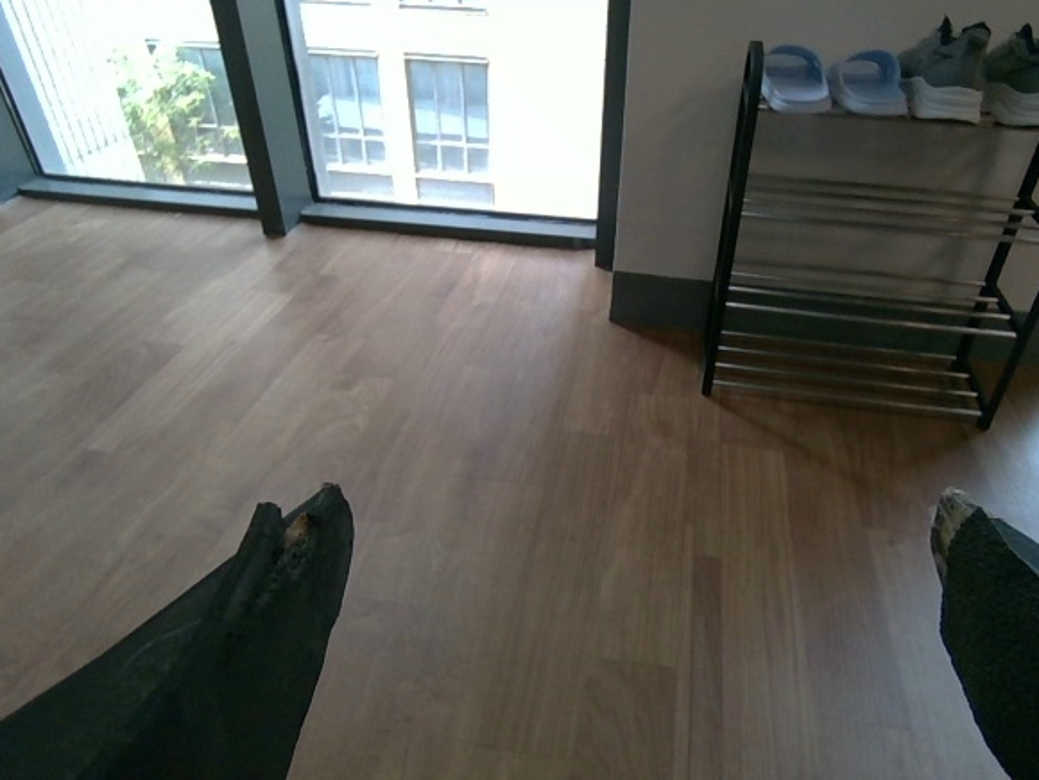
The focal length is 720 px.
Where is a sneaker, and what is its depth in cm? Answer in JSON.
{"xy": [943, 79], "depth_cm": 96.2}
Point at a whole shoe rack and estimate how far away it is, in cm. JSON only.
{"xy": [923, 357], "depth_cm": 130.2}
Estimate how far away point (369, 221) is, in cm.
178.9
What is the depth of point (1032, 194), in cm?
117.3
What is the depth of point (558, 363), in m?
1.318
